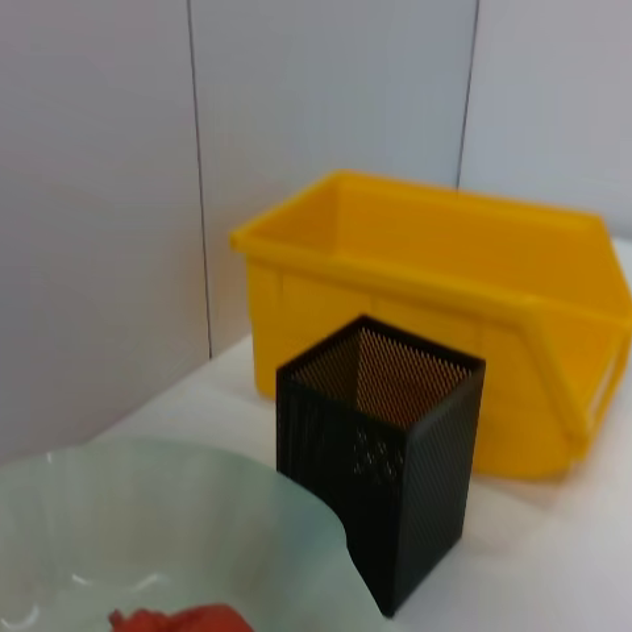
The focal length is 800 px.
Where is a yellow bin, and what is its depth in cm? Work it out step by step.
Position in the image: (515, 283)
Edges: (248, 294), (626, 359)
Size in pixels = sqrt((626 - 248)^2 + (359 - 294)^2) = 384 px
True size ≈ 24.1 cm
Depth = focal length * true size / size in pixels = 800 * 24.1 / 384 = 50.2 cm
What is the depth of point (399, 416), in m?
0.42
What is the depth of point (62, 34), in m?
0.41
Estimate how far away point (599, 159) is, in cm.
77.4
